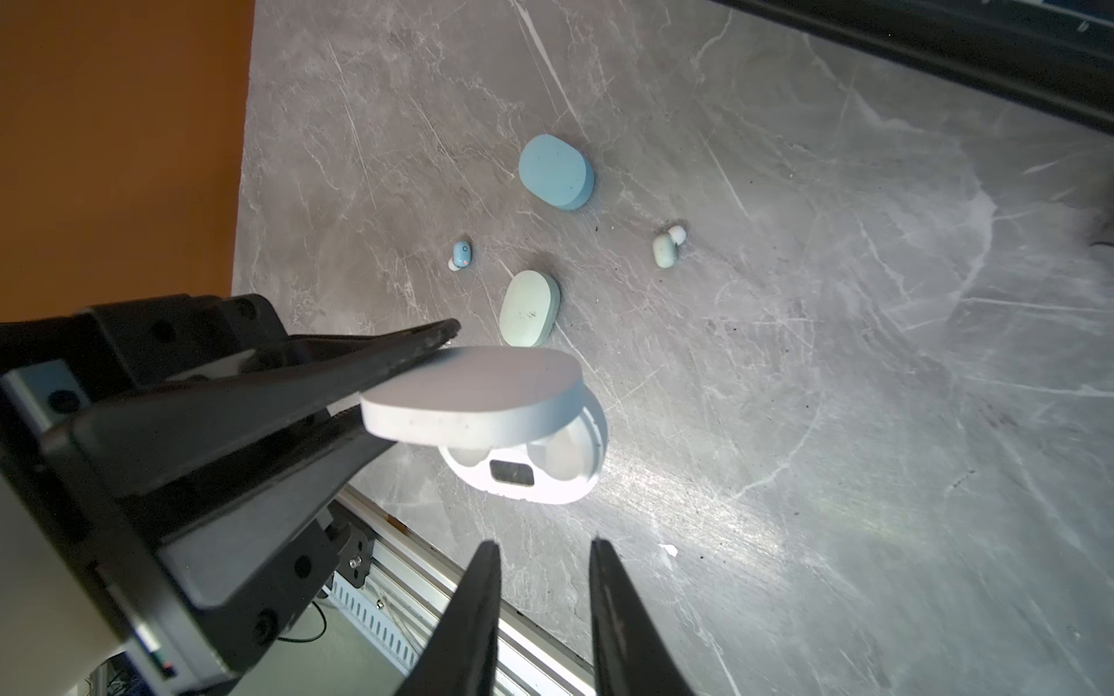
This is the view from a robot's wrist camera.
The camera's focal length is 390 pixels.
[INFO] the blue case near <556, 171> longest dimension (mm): 62
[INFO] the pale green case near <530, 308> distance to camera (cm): 30.1
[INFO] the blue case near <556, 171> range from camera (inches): 11.2
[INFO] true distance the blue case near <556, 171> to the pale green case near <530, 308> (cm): 9.6
